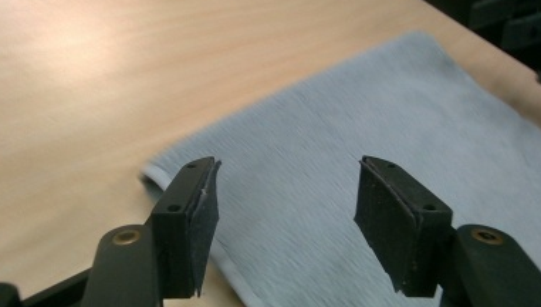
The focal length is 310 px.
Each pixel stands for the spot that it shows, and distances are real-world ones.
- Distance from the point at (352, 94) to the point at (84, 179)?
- 21.7 centimetres
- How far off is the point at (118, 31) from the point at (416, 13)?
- 44.2 centimetres
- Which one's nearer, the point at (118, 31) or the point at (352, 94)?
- the point at (118, 31)
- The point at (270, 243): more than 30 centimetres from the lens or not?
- nope
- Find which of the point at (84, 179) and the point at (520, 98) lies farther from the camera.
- the point at (520, 98)
